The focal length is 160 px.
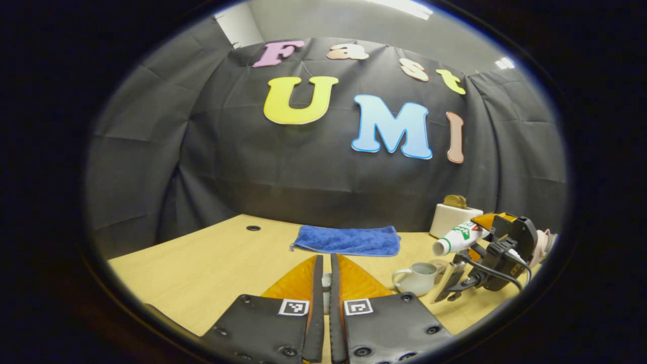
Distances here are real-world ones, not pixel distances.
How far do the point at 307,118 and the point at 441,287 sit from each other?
2.718 feet

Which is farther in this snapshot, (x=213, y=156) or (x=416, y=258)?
(x=213, y=156)

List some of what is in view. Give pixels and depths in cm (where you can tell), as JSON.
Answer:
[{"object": "blue towel", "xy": [346, 240], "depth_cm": 52.0}, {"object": "lid", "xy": [326, 283]}, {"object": "pale wooden desk", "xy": [202, 263], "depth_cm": 25.8}]

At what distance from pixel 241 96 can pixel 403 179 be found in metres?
0.917

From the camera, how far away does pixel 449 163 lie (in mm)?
677

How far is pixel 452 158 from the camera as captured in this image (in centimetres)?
67.9

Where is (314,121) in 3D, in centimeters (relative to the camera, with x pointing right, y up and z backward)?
(-5.9, 32.7, -68.9)

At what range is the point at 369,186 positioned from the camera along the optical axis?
0.694m

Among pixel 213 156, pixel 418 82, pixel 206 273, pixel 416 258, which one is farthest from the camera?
pixel 418 82

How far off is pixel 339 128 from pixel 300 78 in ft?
1.310

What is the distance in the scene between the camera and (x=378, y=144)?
68.8cm

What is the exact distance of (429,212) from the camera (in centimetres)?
68.7

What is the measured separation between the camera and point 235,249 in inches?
14.91

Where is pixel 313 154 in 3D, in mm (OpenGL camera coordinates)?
(-60, 148, -691)

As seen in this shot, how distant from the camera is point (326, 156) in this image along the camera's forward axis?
69.3 cm

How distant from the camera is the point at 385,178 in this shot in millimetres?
690

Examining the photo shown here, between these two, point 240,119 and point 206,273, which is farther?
point 240,119

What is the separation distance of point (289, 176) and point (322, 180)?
0.460 feet
